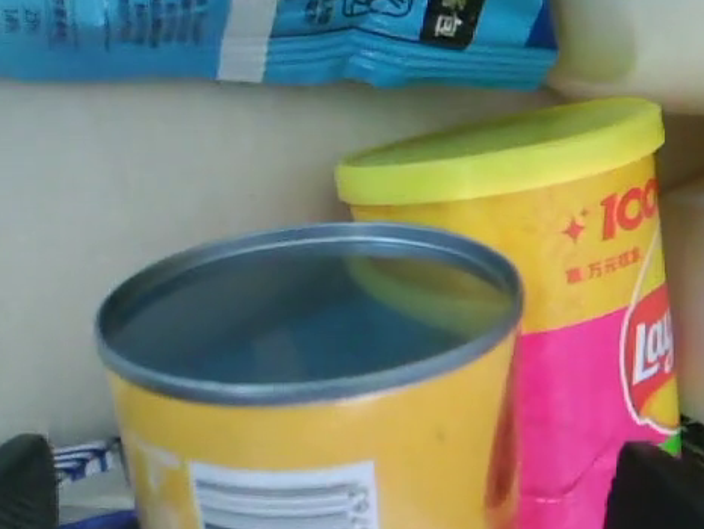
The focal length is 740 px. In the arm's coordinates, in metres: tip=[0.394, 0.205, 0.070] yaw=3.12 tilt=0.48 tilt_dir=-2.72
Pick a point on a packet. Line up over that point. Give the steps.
Packet: pixel (254, 20)
Going straight down, the gripper lands at: (344, 488)
Offset right in the picture ~ 0.001 m
Offset up in the picture ~ 0.080 m
Picture right, in the arm's axes = (cos(yaw), sin(yaw)) = (cos(3.12), sin(3.12)) = (-1.000, 0.022)
Picture up, in the arm's axes = (-sin(yaw), cos(yaw)) = (-0.022, -1.000)
Move = offset right * picture right + offset up * picture up = 0.001 * (-1.000, 0.022) + 0.080 * (-0.022, -1.000) = (-0.003, -0.080) m
Target = tip + move = (0.394, 0.205) + (-0.003, -0.080) = (0.391, 0.125) m
Distance to move = sqrt((-0.003)**2 + (-0.080)**2) = 0.080 m
Lined up before the move (within 0.02 m)? 0.080 >= 0.02, so no
